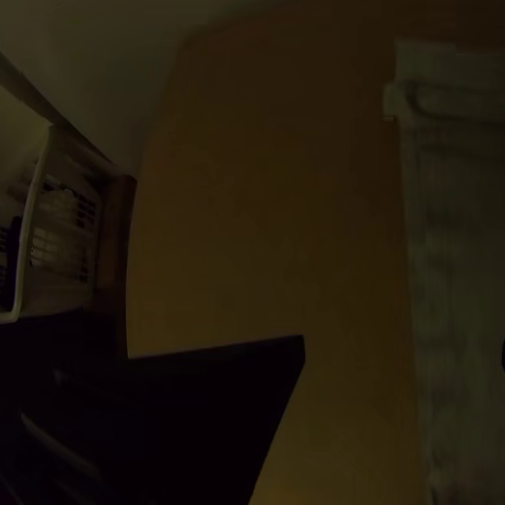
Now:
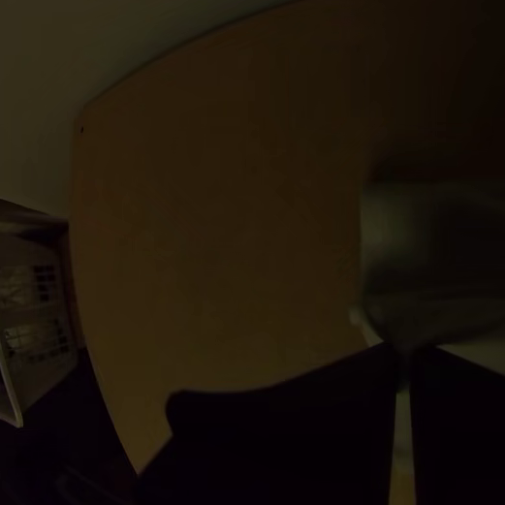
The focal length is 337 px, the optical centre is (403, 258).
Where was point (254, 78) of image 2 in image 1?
[332, 16]
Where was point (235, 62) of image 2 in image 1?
[319, 10]
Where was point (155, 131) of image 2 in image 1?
[255, 41]
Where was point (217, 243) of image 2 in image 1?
[291, 89]
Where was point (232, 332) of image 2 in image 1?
[284, 139]
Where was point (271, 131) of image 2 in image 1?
[341, 37]
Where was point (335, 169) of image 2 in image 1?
[380, 52]
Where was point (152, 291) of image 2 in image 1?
[226, 123]
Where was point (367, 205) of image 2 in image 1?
[399, 63]
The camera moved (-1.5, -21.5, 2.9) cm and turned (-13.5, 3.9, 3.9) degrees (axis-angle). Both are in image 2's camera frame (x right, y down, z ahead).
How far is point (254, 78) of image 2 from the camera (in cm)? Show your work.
Same point in image 1: (332, 16)
Lens distortion: too large to triangulate
Depth ≈ 20.7 cm
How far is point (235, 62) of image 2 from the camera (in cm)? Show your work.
Same point in image 1: (319, 10)
Lens distortion: too large to triangulate
Depth ≈ 20.7 cm
